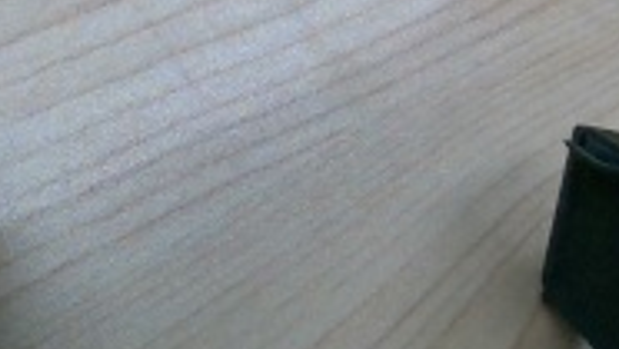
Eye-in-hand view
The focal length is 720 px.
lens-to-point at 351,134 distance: 111 mm.
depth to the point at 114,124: 106 mm.
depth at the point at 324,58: 116 mm.
